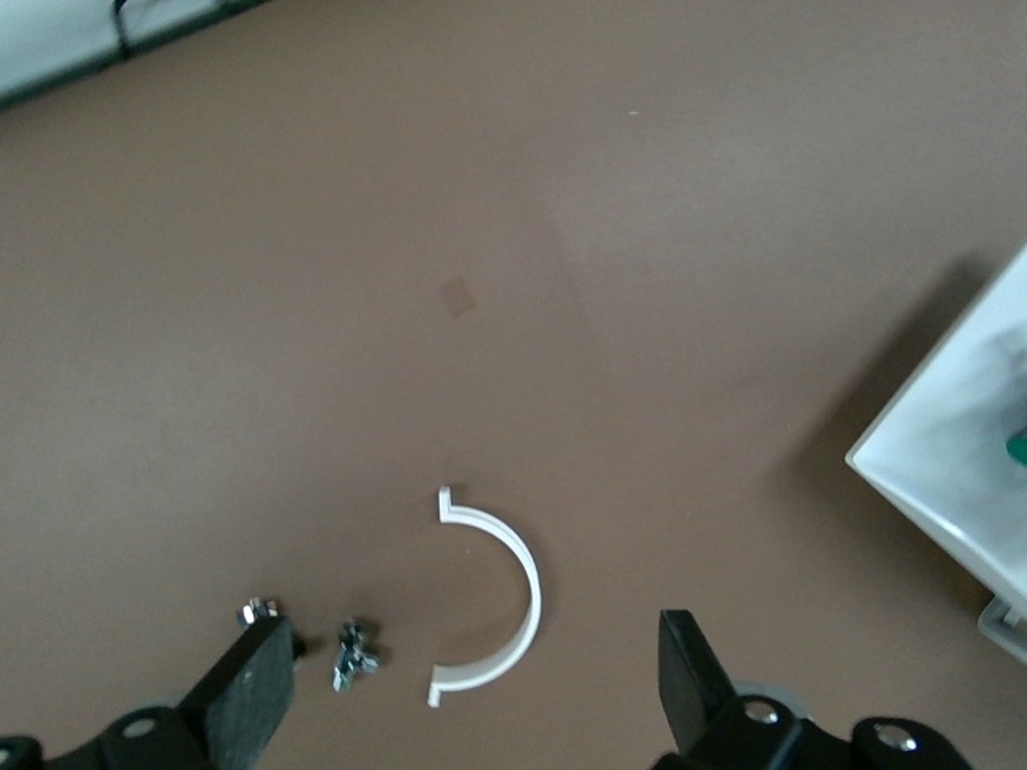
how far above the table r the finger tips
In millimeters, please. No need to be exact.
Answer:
About 381 mm.
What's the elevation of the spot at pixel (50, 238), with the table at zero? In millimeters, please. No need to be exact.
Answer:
About 0 mm.
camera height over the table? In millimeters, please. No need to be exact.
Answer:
About 538 mm.
